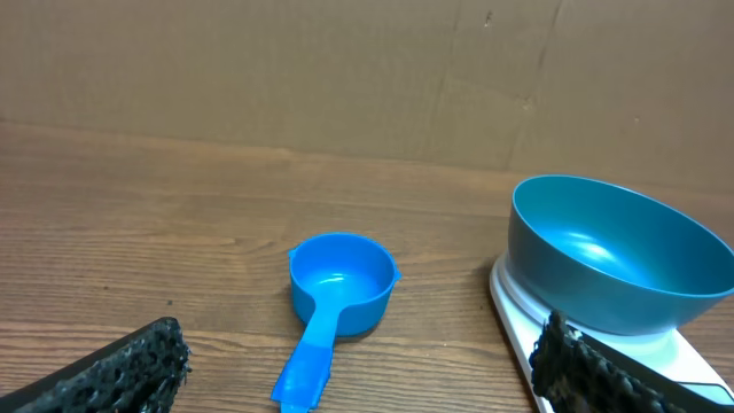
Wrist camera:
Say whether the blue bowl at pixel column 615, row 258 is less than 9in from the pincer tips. no
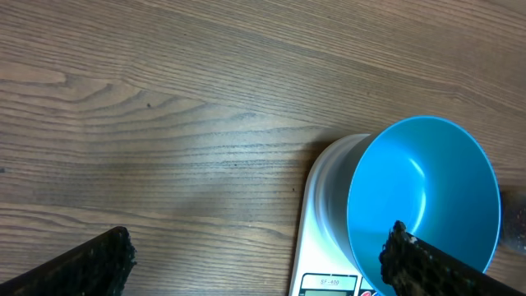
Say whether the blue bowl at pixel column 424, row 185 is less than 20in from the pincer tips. yes
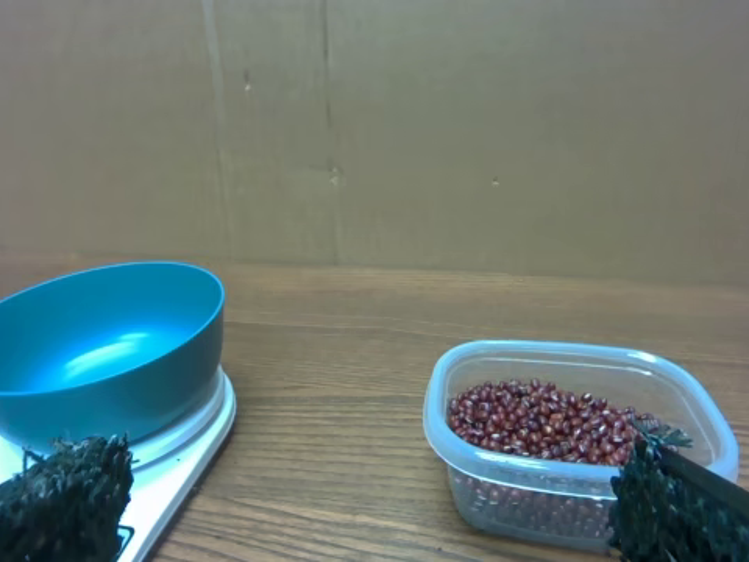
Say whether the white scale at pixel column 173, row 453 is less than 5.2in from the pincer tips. no
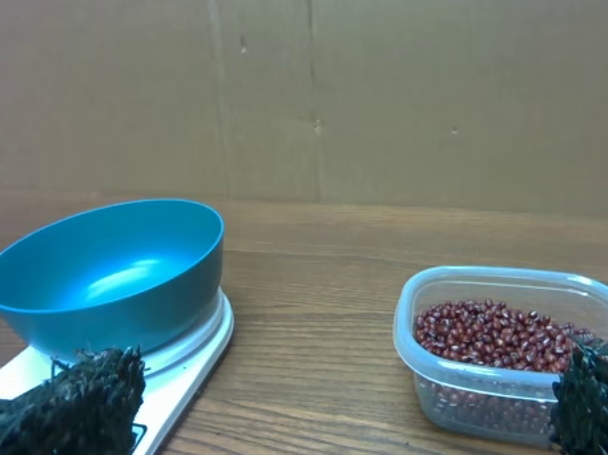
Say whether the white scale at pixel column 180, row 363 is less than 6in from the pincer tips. no
